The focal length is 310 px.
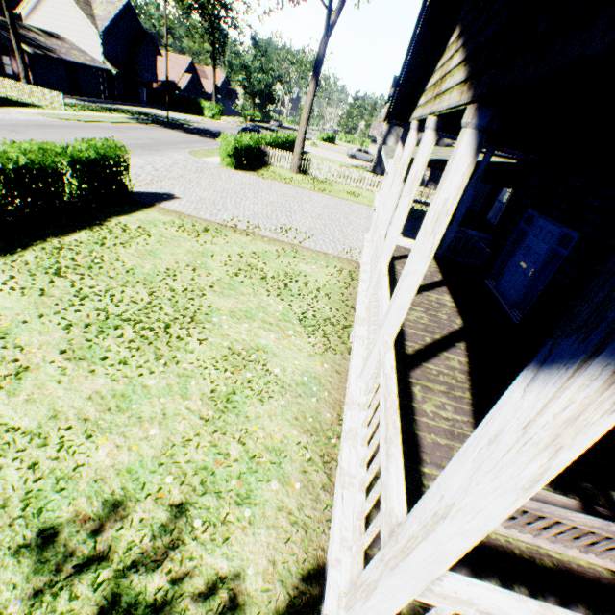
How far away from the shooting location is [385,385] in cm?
306

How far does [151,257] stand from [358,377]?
22.4ft

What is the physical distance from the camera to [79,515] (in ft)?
11.0

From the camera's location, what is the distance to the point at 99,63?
123 feet

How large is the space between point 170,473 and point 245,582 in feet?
4.96

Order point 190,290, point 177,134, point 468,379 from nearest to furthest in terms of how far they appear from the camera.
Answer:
point 468,379 → point 190,290 → point 177,134

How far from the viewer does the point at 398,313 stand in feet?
12.1

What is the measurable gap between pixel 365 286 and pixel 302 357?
2.28 meters

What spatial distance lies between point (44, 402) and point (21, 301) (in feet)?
9.19

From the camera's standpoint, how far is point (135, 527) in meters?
3.37

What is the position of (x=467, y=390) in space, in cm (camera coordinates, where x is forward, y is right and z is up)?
(494, 257, -133)

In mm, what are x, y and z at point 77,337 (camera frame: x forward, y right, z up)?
(5449, -4078, -536)

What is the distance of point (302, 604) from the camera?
3.13 metres

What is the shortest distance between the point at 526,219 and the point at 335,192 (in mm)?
14660

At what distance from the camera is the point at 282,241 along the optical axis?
37.6ft

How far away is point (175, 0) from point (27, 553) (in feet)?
204

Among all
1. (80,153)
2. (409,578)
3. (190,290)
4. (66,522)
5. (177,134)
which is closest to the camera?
(409,578)

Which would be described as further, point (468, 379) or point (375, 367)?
point (468, 379)

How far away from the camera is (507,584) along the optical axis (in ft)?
9.11

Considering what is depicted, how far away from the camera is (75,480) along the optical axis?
3613 mm

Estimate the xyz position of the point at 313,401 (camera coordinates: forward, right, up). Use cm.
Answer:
(539, 11, -164)

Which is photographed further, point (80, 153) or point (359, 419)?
point (80, 153)

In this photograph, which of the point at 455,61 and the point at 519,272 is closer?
the point at 455,61
